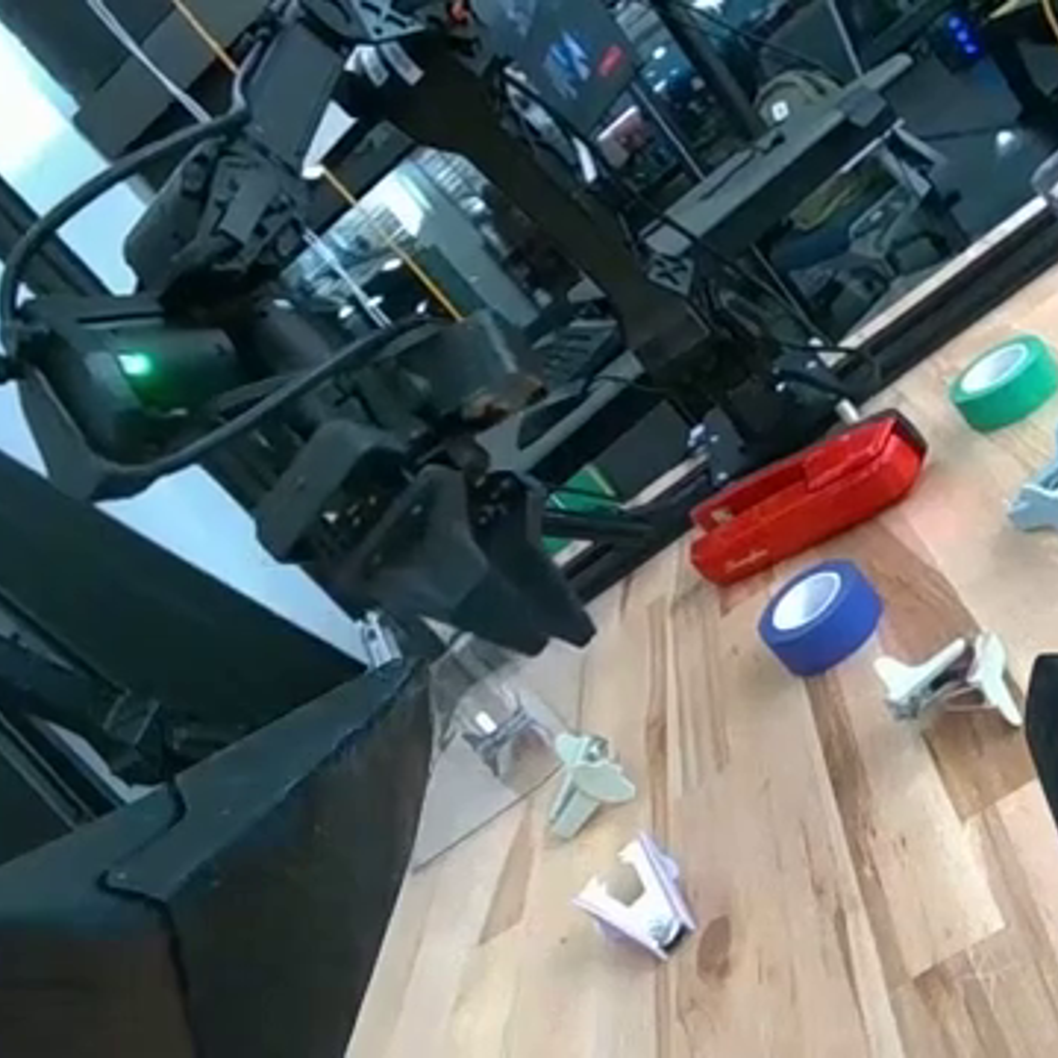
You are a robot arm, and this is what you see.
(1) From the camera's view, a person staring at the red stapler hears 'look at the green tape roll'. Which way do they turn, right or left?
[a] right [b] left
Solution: a
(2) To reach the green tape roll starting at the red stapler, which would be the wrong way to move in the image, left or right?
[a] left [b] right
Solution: a
